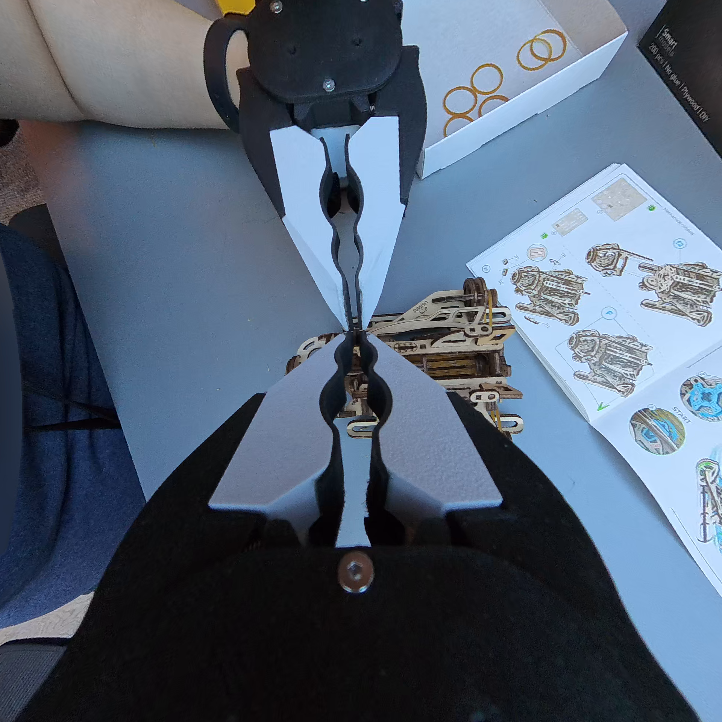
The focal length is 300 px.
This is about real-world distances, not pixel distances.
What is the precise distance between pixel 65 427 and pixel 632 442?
1.415ft

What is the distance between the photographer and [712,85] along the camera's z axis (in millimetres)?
220

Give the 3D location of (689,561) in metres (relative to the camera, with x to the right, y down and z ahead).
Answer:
(0.231, 0.141, 0.213)

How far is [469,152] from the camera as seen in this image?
0.847 ft

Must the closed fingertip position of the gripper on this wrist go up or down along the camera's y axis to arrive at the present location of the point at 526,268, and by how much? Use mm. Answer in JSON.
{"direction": "up", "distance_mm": 61}

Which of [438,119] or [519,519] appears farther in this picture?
[438,119]

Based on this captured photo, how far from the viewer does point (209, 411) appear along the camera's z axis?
26.6 centimetres

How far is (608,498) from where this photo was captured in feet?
0.731

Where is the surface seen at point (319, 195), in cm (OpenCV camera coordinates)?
(-2.0, -8.1, 14.9)

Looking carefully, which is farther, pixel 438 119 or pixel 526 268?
pixel 438 119

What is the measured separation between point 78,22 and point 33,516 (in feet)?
1.220

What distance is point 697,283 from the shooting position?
222mm

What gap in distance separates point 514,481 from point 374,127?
0.162m

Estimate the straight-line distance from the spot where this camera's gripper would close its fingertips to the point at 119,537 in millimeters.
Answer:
329

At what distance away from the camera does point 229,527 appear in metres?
0.060

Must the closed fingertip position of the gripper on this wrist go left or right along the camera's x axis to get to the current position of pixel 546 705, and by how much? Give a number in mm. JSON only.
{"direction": "right", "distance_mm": 25}

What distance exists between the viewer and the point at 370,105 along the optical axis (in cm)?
15.3

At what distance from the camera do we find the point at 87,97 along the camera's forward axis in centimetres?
25.9

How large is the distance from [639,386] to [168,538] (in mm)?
294

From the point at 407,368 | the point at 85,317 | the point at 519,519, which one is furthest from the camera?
the point at 85,317

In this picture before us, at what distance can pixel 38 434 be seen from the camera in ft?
0.774

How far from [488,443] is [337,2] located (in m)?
0.201

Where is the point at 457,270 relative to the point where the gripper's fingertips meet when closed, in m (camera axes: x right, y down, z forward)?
(0.082, -0.062, 0.099)

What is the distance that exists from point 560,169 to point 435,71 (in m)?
0.142

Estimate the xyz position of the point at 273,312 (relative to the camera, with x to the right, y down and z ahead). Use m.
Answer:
(-0.077, -0.043, 0.268)

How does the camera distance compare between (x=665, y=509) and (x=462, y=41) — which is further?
(x=462, y=41)

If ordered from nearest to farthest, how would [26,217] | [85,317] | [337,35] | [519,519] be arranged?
[519,519], [337,35], [85,317], [26,217]
